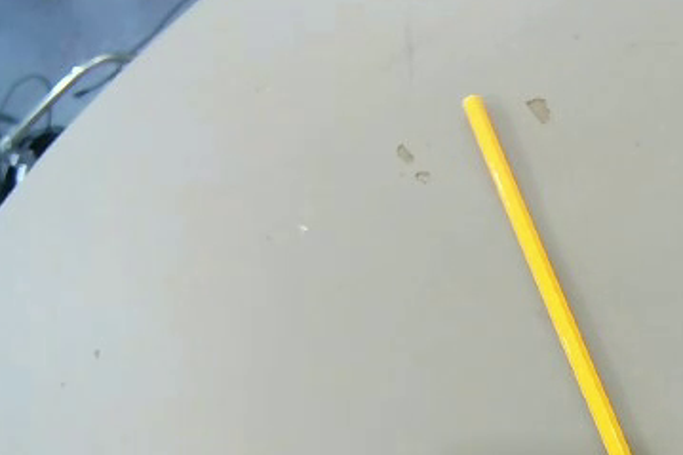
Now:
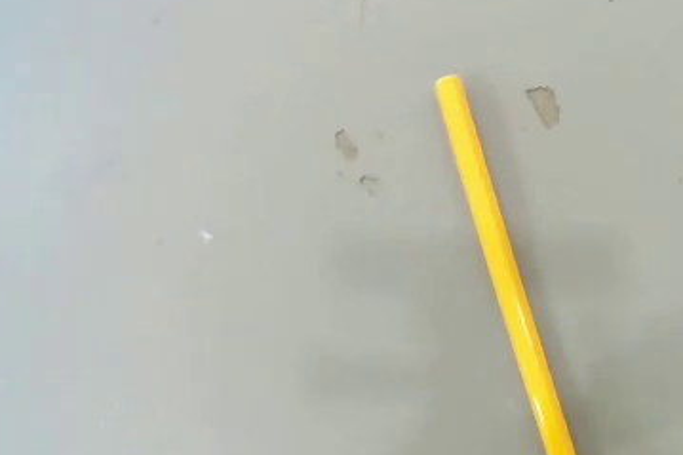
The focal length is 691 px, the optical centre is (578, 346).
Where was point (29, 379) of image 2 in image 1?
[145, 361]
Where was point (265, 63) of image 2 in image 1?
[343, 108]
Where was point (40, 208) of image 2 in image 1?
[164, 228]
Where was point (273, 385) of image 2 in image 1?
[350, 331]
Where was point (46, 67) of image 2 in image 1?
[169, 127]
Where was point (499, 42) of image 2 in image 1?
[506, 76]
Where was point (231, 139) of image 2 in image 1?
[319, 161]
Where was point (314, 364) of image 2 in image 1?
[383, 310]
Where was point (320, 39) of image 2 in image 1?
[382, 88]
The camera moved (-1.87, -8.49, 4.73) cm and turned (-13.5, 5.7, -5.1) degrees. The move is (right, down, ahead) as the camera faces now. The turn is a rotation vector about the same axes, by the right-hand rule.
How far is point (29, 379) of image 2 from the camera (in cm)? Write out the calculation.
Same point in image 1: (145, 361)
Lens distortion: too large to triangulate
Depth ≈ 19.6 cm
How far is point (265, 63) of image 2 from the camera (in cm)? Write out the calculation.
Same point in image 1: (343, 108)
Lens distortion: too large to triangulate
Depth ≈ 18.1 cm
